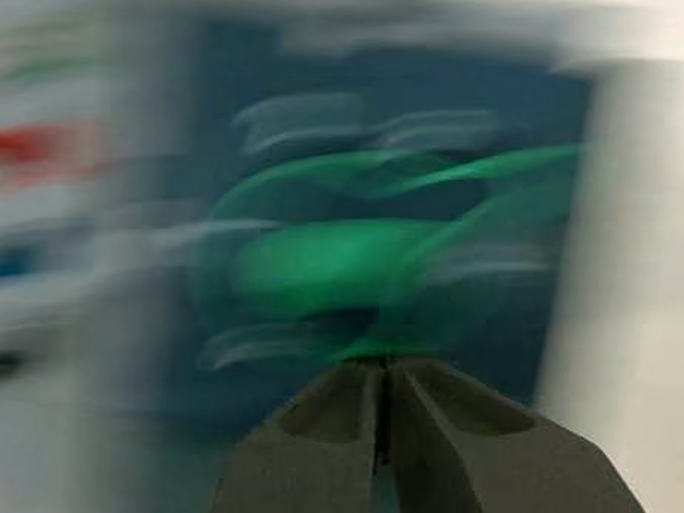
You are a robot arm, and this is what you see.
The straight-line distance between the surface at (301,501) and the surface at (509,412) is 3.8cm.
The estimated depth of the surface at (278,452) from the camera is 8.3cm.
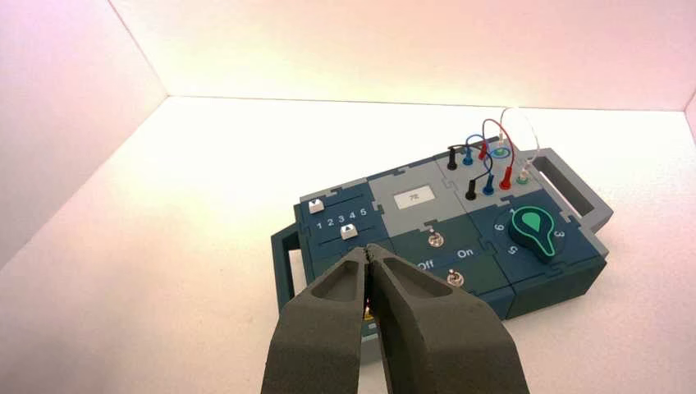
The straight-line distance between the surface at (397,270) and the surface at (118,199) is 78.5cm.
The estimated depth of the surface at (238,208) from the camera is 63.3cm.
